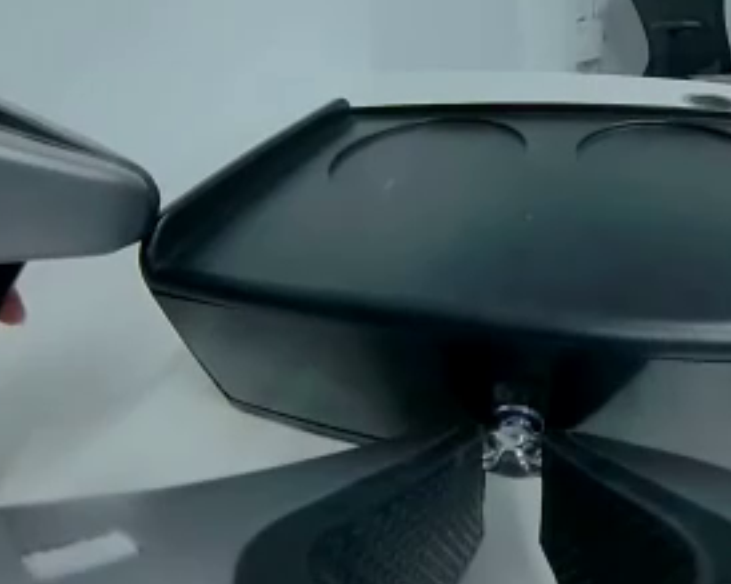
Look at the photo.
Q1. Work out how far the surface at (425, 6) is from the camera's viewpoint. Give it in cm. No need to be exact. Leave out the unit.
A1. 70

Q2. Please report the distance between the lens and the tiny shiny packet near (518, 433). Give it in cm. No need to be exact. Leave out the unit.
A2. 11

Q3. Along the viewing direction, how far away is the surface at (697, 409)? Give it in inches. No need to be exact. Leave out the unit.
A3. 3

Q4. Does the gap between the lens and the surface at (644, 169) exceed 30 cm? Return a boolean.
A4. false

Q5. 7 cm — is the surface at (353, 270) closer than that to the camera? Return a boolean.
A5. false

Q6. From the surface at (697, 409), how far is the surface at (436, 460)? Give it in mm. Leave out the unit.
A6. 65

